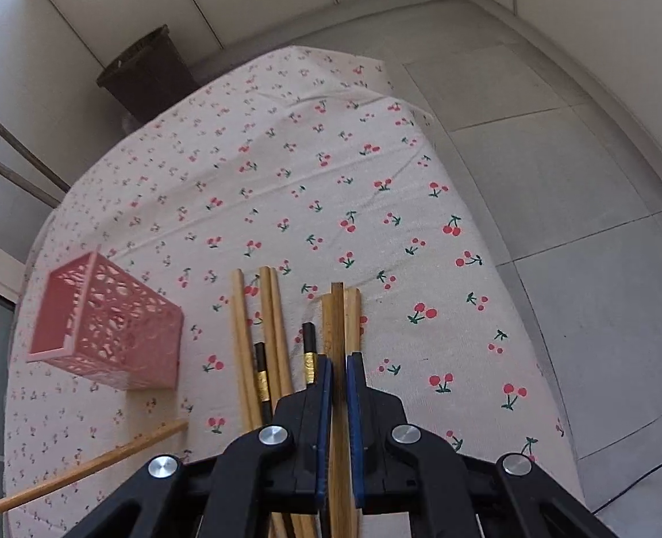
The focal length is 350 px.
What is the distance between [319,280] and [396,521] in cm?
16.7

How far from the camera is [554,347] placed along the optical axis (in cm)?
40.3

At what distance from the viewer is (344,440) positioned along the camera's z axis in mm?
124

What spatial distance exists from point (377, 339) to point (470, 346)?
0.06 meters

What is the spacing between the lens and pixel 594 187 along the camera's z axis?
0.48 metres

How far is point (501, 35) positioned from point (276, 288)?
3.201 feet

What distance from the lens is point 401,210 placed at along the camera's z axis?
25.6cm

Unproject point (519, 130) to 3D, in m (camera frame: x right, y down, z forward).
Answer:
(0.365, -0.272, 0.582)

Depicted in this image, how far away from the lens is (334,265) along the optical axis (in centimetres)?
25.2

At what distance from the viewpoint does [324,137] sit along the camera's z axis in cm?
32.3

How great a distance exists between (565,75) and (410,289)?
2.632 ft

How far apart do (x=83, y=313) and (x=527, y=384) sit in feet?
0.87

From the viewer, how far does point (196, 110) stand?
43.2 cm

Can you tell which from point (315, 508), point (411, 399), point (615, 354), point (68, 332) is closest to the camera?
point (315, 508)

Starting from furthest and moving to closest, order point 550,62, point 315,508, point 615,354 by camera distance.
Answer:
point 550,62 > point 615,354 > point 315,508

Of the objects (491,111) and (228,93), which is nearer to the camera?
(228,93)

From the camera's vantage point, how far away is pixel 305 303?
0.24 metres

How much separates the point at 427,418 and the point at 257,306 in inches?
5.72

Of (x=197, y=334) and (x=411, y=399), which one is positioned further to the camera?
(x=197, y=334)

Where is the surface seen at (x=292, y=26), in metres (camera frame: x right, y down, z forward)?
(-0.132, -0.813, 0.980)

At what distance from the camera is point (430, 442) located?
7.3 cm

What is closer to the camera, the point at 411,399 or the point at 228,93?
the point at 411,399

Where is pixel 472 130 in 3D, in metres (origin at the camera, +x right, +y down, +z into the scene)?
(0.274, -0.273, 0.616)
